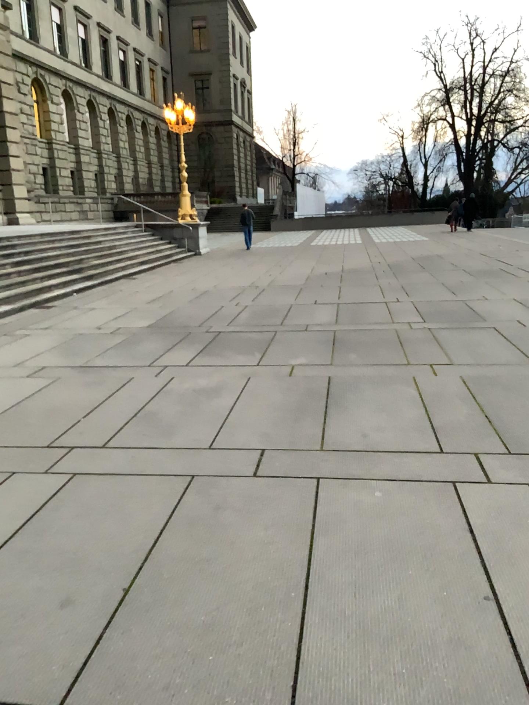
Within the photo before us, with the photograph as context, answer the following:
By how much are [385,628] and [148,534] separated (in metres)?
1.24

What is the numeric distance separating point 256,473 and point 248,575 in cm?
101

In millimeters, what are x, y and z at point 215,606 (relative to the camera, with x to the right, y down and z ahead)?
(-191, 1032, 2324)

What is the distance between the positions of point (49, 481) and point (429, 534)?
2.18m

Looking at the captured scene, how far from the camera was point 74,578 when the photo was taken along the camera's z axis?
2547 mm

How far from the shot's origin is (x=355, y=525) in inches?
113

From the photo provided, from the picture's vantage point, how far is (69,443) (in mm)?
4070

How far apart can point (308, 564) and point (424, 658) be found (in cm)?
66

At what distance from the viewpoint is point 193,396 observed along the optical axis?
498 centimetres

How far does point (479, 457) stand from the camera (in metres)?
3.55

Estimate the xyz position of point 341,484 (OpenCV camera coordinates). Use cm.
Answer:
(44, 79, 330)

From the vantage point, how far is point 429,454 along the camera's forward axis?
363 cm

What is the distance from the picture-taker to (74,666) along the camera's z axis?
6.74 ft

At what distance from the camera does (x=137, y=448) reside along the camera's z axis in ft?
12.9

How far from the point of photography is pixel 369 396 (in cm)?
479

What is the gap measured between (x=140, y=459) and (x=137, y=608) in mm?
1481

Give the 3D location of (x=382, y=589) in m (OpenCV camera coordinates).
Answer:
(0.48, 0.99, 2.38)
